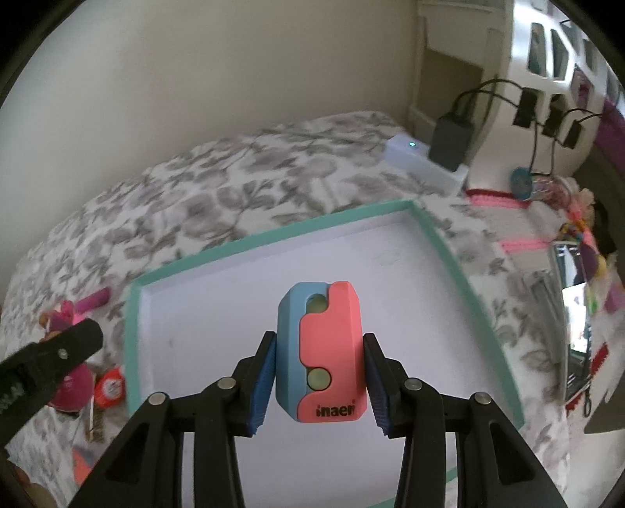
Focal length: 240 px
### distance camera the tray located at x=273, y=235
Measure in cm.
around 20.9 centimeters

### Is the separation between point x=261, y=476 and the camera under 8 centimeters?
no

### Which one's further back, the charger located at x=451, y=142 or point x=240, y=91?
point x=240, y=91

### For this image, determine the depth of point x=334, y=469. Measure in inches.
around 5.2 inches

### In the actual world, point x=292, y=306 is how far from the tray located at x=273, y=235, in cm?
around 11.0 centimeters

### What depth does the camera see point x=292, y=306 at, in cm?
around 11.5 centimeters

